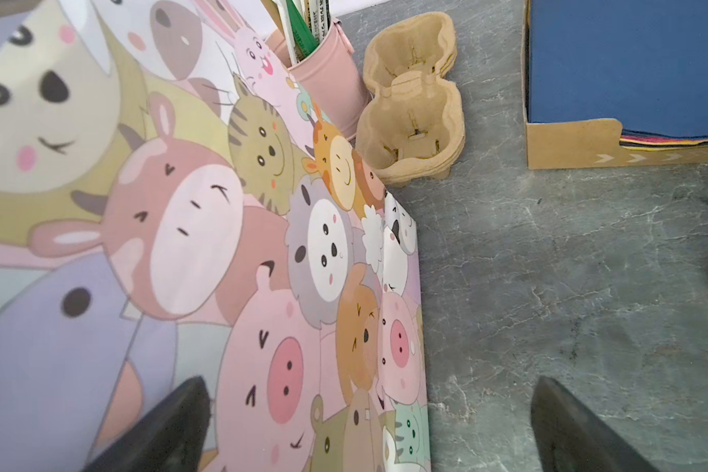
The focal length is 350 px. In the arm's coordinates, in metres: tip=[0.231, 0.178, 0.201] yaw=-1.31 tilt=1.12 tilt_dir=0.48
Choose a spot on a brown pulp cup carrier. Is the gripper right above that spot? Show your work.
Brown pulp cup carrier: at (410, 129)
Going straight down, the gripper lands at: (483, 432)
Gap right in the image ~ -0.023 m
Gap up in the image ~ 0.257 m
Image right, in the arm's axes = (cos(yaw), sin(yaw)) = (cos(-1.31), sin(-1.31)) = (0.258, -0.966)
Image up, in the arm's axes = (-sin(yaw), cos(yaw)) = (0.966, 0.258)
Move = gap right * image right + gap up * image up = -0.023 * (0.258, -0.966) + 0.257 * (0.966, 0.258) = (0.242, 0.089) m
Target = tip + move = (0.231, 0.178) + (0.242, 0.089) = (0.473, 0.267) m
Distance to move = sqrt(0.242**2 + 0.089**2) = 0.258 m
Lined up (within 0.02 m)? 0.258 >= 0.02, so no
